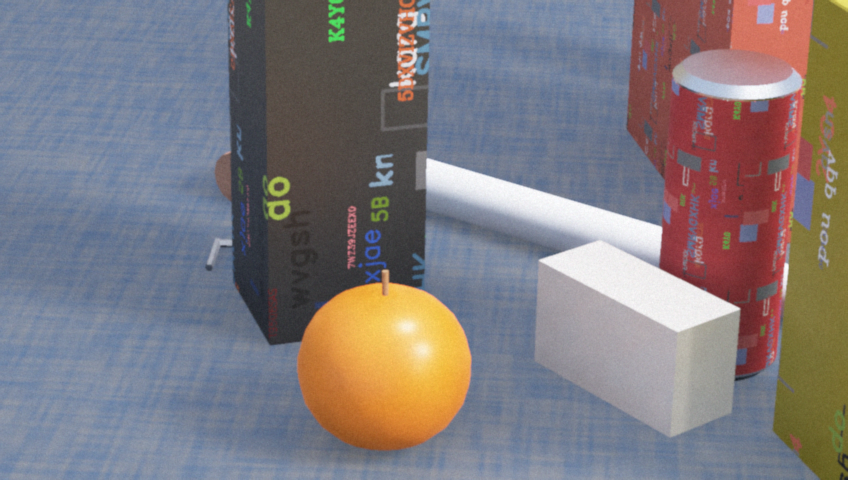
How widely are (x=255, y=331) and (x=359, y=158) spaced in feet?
0.31

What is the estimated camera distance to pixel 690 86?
0.88 metres

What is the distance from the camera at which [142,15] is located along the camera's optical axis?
1.36 m

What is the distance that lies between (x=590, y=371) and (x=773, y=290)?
8.4cm

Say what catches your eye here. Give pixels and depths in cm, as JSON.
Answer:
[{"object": "can", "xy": [732, 188], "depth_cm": 88.8}]

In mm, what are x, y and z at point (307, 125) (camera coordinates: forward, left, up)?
(916, 49, 48)

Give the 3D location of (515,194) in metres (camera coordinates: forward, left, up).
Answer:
(1.050, -0.044, 0.022)

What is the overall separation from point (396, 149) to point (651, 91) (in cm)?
25.2

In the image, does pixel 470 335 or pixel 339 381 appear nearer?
pixel 339 381

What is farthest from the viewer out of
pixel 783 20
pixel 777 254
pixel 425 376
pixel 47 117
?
pixel 47 117

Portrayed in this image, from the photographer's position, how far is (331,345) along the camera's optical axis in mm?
842

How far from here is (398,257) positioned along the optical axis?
3.133 feet

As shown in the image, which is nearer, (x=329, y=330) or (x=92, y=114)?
(x=329, y=330)

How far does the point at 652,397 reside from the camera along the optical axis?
88.7cm

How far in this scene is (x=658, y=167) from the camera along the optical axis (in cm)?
114.1

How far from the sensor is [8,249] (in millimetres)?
1040

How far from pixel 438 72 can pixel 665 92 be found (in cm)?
19.7

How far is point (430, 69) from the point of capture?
1.28 m
